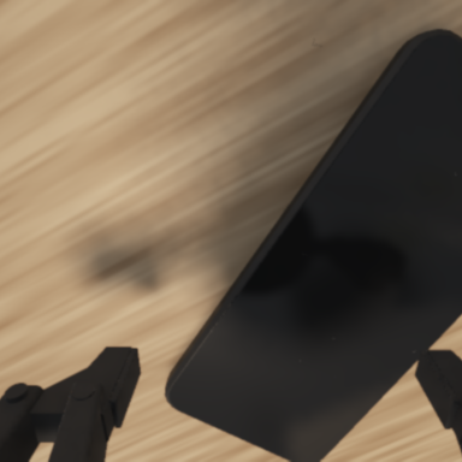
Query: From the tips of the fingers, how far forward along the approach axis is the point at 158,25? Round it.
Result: Approximately 0.03 metres.
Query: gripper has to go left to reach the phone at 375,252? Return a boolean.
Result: false
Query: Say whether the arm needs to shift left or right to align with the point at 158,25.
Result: Left, that's it.
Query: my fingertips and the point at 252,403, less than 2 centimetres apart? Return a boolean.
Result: false
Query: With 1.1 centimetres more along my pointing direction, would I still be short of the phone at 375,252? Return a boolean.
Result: true
